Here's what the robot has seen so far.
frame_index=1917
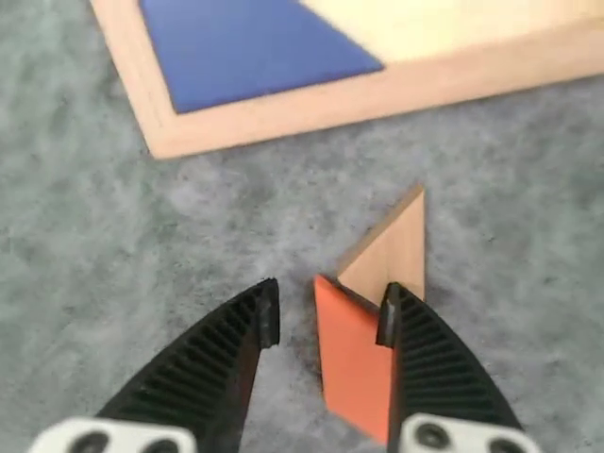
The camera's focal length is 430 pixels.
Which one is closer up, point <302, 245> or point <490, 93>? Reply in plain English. It looks like point <490, 93> is nearer.
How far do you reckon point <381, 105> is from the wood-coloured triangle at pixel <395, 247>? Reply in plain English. That's roughly 4 centimeters.
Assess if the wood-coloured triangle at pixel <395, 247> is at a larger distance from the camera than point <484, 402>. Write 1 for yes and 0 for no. 1
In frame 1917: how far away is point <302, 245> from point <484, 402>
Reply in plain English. About 6 centimeters.
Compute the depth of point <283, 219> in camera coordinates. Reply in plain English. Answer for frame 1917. Estimated at 12 centimeters.
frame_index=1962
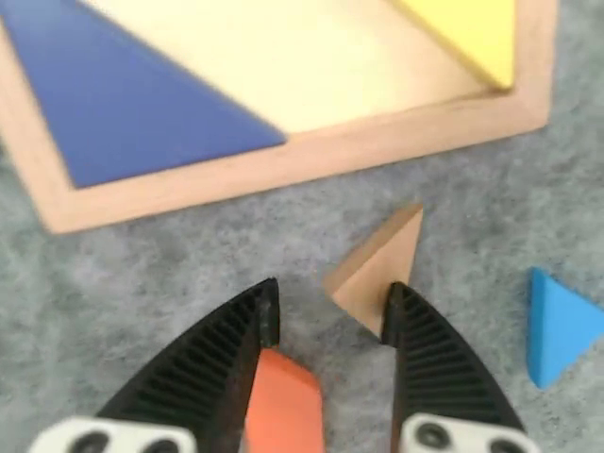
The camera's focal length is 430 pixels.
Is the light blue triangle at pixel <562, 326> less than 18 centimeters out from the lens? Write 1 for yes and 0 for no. 1
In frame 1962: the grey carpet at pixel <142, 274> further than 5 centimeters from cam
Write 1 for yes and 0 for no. 1
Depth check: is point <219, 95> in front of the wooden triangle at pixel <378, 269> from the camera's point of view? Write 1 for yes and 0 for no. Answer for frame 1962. 1
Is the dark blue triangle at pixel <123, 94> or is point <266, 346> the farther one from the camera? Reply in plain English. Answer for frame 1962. I think point <266, 346>.
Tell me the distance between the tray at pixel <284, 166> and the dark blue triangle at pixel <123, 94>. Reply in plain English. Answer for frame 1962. About 4 centimeters.
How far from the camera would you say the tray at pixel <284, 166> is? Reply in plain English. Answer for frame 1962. It's about 10 centimeters away.
